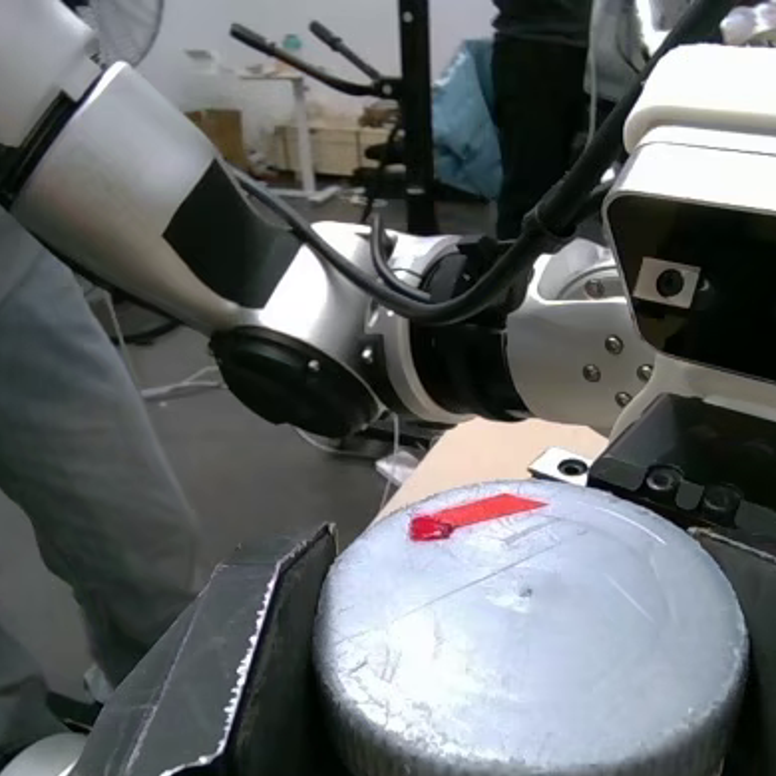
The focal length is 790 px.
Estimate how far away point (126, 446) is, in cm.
87.0
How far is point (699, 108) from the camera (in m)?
0.11
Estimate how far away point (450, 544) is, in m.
0.09
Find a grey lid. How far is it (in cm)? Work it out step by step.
Position in the image: (534, 671)
Edges: (317, 658), (747, 658)
Size in the image = 747 - 317 = 430 px
Physical size ~ 4.3 cm
Depth = focal length * physical size / size in the image = 790 * 4.3 / 430 = 7.9 cm
